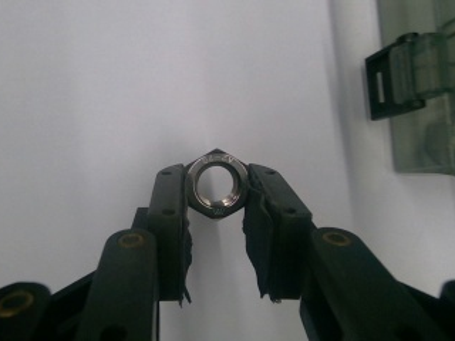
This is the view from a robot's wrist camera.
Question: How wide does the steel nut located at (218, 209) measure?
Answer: 17 millimeters.

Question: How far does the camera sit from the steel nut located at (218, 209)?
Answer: 88 millimeters.

